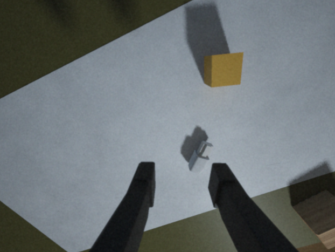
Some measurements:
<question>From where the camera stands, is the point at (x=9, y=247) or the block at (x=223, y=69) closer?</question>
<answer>block at (x=223, y=69)</answer>
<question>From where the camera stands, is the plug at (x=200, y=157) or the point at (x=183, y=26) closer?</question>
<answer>point at (x=183, y=26)</answer>
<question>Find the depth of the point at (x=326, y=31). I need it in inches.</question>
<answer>4.9</answer>
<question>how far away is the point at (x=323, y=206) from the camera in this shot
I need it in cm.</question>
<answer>19.3</answer>
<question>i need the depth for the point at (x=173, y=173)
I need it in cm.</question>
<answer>18.5</answer>
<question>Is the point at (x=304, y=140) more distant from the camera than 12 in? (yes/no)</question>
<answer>no</answer>
